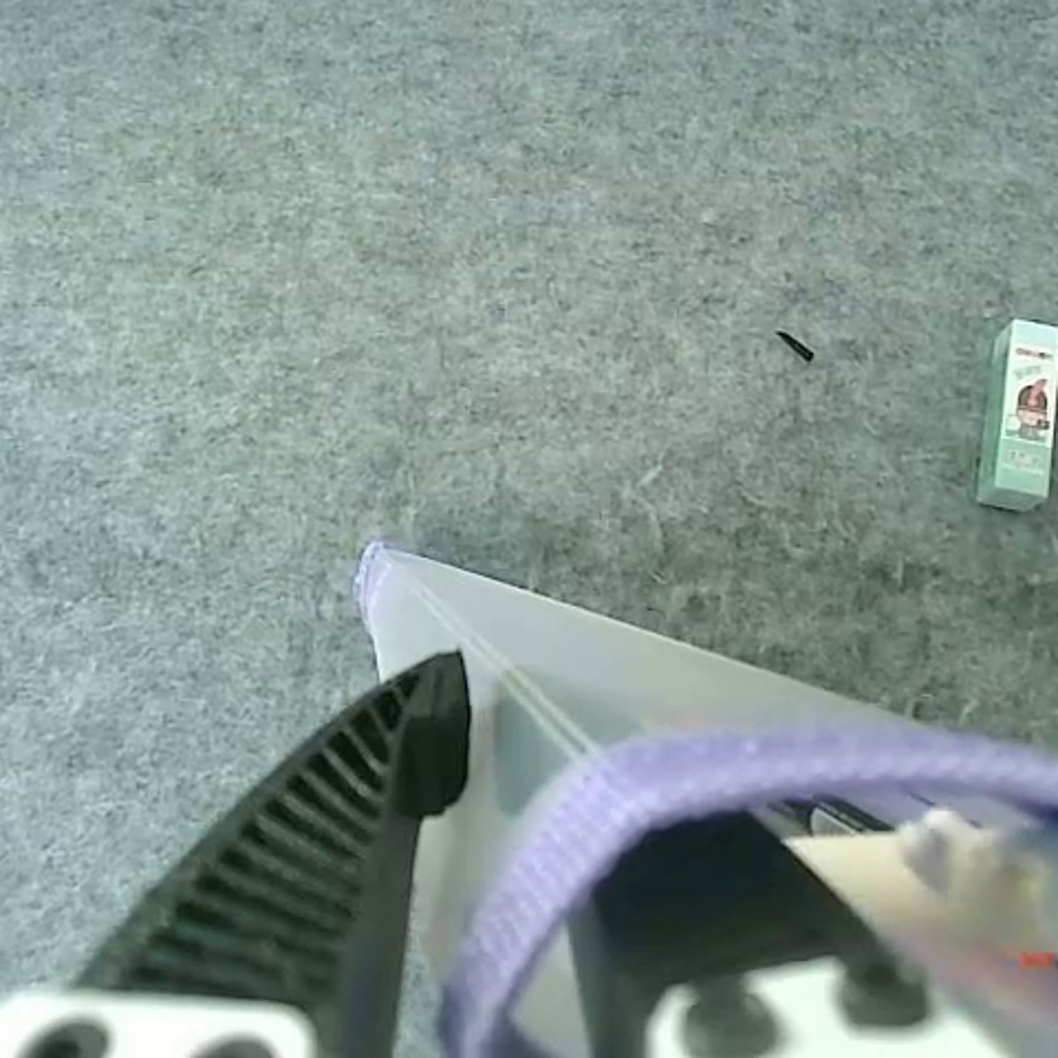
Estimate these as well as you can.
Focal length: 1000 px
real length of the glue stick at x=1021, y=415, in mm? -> approx. 53mm
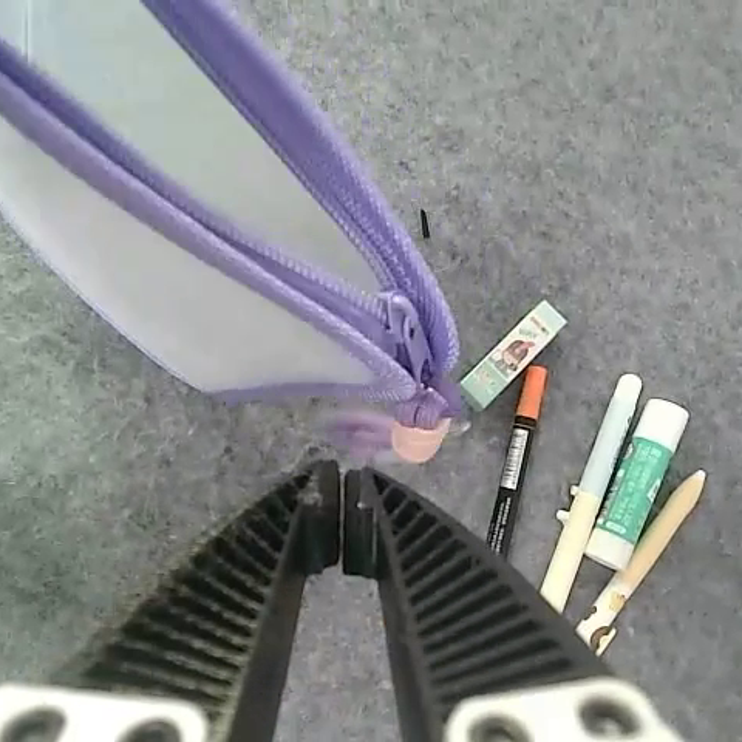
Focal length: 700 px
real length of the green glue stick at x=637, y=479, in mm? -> approx. 83mm
